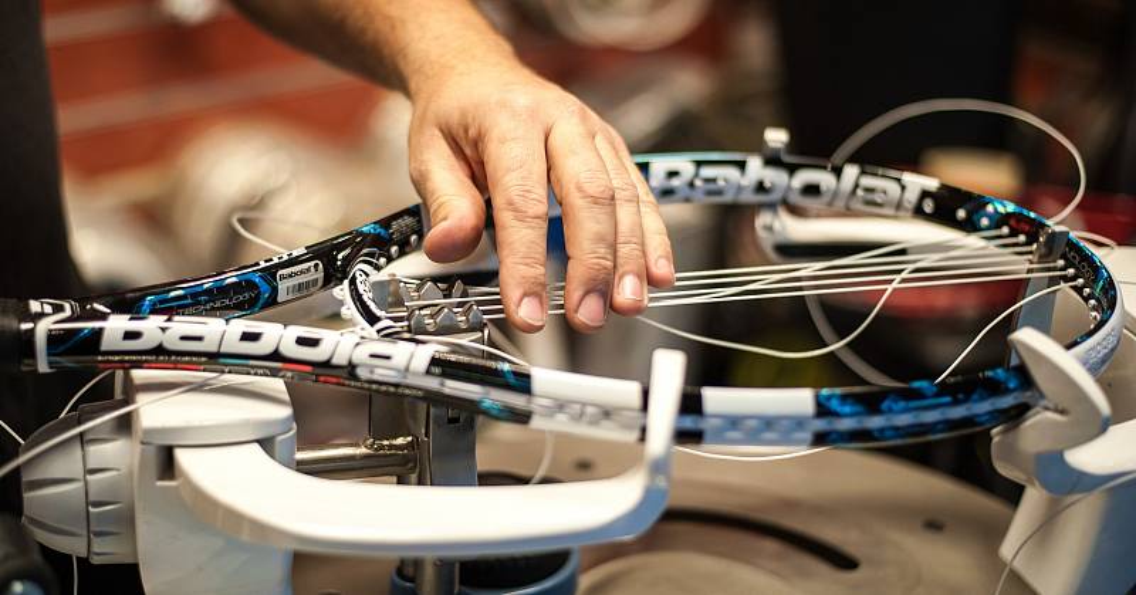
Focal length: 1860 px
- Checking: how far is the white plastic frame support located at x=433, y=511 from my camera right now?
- 74.6 cm
